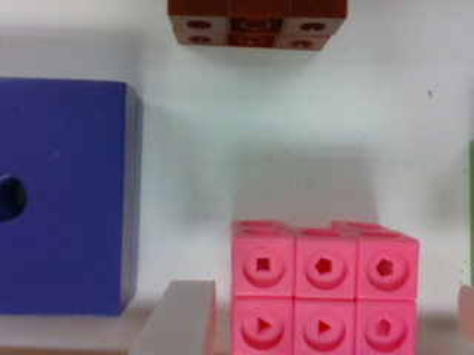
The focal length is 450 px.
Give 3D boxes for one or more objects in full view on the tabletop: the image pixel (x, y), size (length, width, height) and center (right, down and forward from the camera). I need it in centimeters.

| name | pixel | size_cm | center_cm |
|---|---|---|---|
| pink cube block | [262, 256] | [2.0, 1.9, 3.9] | [0.8, 2.7, 16.3] |

